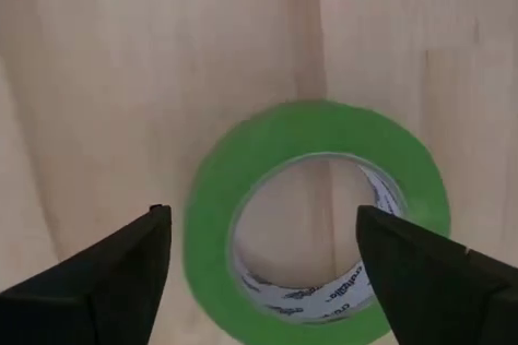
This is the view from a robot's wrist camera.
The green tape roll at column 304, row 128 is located 5.0 cm from the end effector's fingertips.
